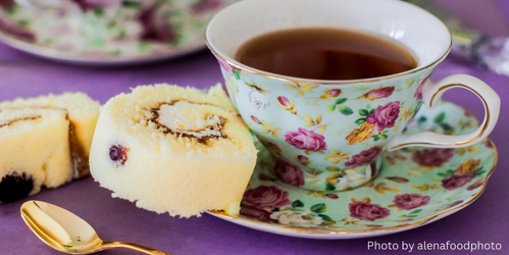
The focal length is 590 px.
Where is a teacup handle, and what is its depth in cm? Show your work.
Position in the image: (434, 100)
Opposite edges: (390, 150), (494, 91)
Size in the image = √((494 − 390)² + (150 − 91)²) = 120 px
Physical size ≈ 4.9 cm
Distance = focal length × physical size ÷ size in the image = 590 × 4.9 ÷ 120 = 24.1 cm
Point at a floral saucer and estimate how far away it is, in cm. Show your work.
Position in the image: (380, 198)
Opposite edges: (209, 212), (495, 157)
Size in the image = √((495 − 209)² + (212 − 157)²) = 291 px
Physical size ≈ 12.3 cm
Distance = focal length × physical size ÷ size in the image = 590 × 12.3 ÷ 291 = 24.9 cm
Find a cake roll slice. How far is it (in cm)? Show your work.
Position in the image: (173, 150)
Opposite edges: (94, 136), (253, 164)
Size in the image = √((253 − 94)² + (164 − 136)²) = 161 px
Physical size ≈ 6.2 cm
Distance = focal length × physical size ÷ size in the image = 590 × 6.2 ÷ 161 = 22.7 cm
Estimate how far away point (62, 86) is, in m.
0.343
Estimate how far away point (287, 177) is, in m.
0.262
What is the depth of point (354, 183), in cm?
25.9
